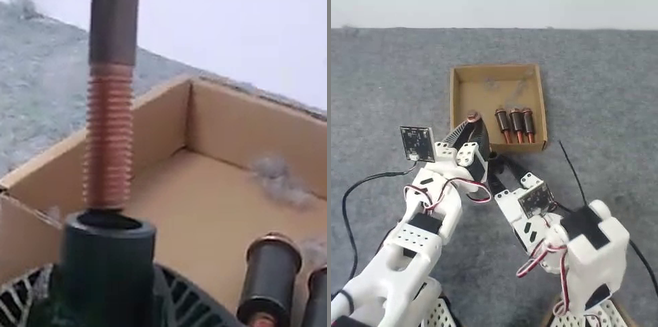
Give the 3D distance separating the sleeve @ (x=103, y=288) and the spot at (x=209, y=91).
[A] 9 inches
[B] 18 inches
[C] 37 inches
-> [A]
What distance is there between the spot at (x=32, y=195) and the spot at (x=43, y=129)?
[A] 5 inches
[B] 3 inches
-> [A]
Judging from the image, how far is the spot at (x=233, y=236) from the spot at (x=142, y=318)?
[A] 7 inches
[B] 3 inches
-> [A]
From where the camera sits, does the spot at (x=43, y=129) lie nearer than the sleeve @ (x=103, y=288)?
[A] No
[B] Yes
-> [A]
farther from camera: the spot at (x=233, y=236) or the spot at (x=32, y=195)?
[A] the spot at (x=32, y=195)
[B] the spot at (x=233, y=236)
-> [B]
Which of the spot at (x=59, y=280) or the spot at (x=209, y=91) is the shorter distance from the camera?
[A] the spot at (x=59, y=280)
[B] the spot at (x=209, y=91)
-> [A]
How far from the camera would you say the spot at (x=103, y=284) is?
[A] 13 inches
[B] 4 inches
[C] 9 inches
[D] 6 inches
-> [B]
